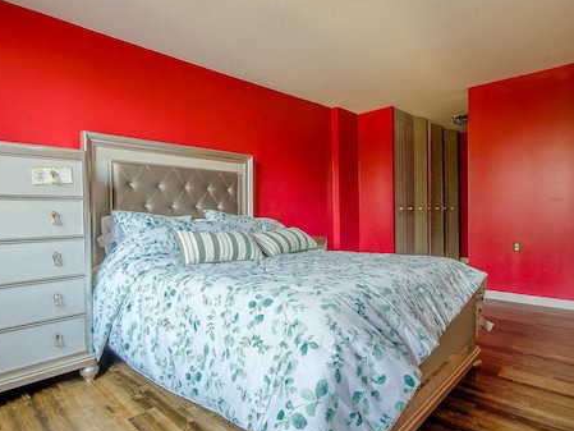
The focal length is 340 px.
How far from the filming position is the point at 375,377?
109 centimetres

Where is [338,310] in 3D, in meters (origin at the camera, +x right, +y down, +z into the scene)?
(0.17, 0.32, 1.15)

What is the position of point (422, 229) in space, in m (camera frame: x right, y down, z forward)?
(1.97, 0.23, 5.19)

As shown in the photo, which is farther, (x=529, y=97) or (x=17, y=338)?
(x=529, y=97)

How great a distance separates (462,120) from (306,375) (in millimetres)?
5212

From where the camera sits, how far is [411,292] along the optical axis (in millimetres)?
1528

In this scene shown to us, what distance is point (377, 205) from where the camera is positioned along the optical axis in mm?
4859

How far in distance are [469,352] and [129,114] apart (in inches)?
114

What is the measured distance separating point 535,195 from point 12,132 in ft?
15.1

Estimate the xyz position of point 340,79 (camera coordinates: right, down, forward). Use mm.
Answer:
(540, -1387, 3681)

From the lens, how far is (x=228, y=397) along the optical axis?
1.30 metres

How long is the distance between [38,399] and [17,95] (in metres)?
1.86

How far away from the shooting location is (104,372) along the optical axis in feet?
6.87

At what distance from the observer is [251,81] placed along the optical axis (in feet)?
11.9

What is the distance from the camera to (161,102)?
9.52 ft

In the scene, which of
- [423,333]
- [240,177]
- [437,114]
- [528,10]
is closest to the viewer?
[423,333]

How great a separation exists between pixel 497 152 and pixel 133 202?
3.78 metres

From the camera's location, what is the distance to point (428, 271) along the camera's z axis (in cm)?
180

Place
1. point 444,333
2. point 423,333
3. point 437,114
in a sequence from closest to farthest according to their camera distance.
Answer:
point 423,333 → point 444,333 → point 437,114

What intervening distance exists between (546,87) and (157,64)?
3.74 metres

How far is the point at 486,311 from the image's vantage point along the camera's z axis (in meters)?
3.45

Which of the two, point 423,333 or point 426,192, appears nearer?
point 423,333

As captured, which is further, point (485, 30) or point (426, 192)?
point (426, 192)
